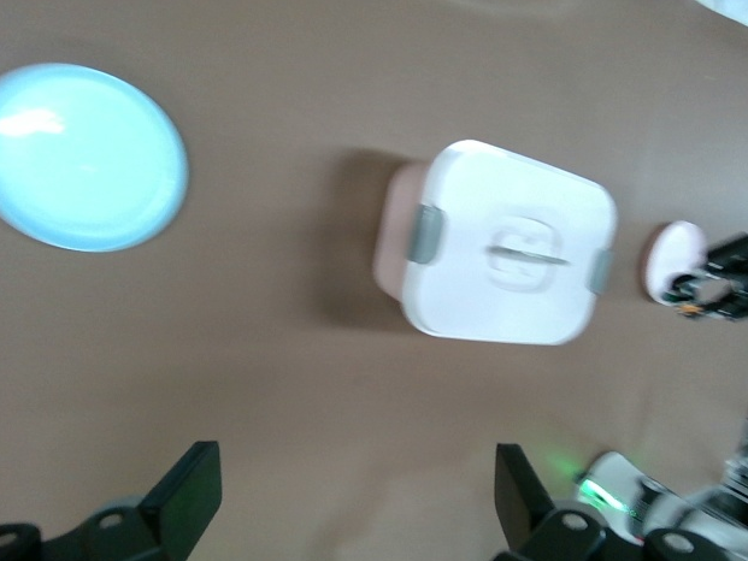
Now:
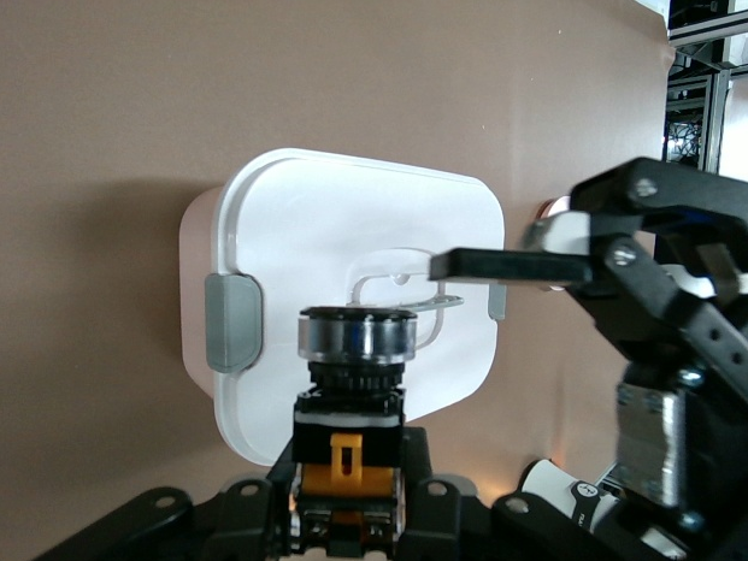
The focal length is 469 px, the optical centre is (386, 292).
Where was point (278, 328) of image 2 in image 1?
[452, 246]
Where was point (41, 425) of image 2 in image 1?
[293, 283]
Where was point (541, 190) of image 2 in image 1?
[663, 213]
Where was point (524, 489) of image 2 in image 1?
[591, 470]
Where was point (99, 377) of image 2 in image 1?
[326, 264]
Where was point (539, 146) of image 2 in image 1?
[668, 174]
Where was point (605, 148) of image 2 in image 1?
[741, 187]
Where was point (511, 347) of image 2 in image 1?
[607, 342]
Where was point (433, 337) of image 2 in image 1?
[541, 288]
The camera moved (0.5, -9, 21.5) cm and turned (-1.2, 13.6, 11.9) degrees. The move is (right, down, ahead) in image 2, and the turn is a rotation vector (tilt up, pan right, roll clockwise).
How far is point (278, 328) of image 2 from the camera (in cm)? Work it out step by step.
Match in image 1: (452, 246)
Lens distortion: small
With the camera's turn undone = (452, 246) rotated by (1.2, -13.6, -11.9) degrees = (329, 235)
Parallax in y = 235 - 328 = -93 px
Pixels from centre = 235 - 292 = -57 px
Depth = (focal length * move down - pixels from centre * move ahead) / parallax = (469 * (-9) - (-57) * 21.5) / (-93) = (-4221 - (-1225.5)) / (-93) = -2995.5 / (-93) = 32.2 cm
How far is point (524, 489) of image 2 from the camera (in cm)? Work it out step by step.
Match in image 1: (591, 470)
Lens distortion: small
With the camera's turn undone = (591, 470) rotated by (1.2, -13.6, -11.9) degrees = (496, 415)
Parallax in y = 415 - 489 = -74 px
Pixels from centre = 415 - 292 = 123 px
Depth = (focal length * move down - pixels from centre * move ahead) / parallax = (469 * (-9) - 123 * 21.5) / (-74) = (-4221 - 2644.5) / (-74) = -6865.5 / (-74) = 92.8 cm
